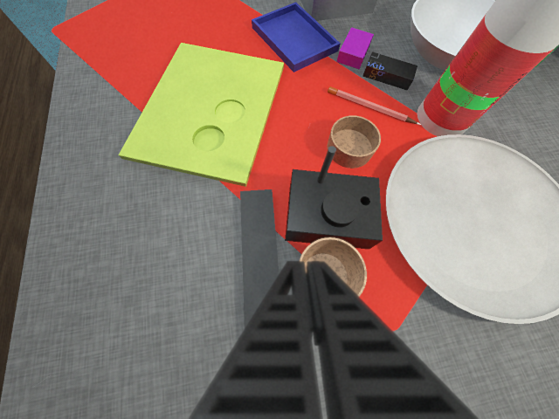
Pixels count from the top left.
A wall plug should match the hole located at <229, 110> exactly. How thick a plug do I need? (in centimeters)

3.7

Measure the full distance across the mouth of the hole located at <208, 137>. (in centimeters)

3.7

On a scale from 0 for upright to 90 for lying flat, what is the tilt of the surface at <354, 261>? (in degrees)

6

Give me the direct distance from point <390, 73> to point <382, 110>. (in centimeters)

5.7

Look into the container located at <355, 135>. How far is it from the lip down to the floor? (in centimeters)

2.2

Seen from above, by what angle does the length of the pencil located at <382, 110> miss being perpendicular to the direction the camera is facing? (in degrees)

26

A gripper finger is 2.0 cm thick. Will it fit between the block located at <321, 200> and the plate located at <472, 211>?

No.

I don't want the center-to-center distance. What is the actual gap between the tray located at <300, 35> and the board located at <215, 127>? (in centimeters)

0.6

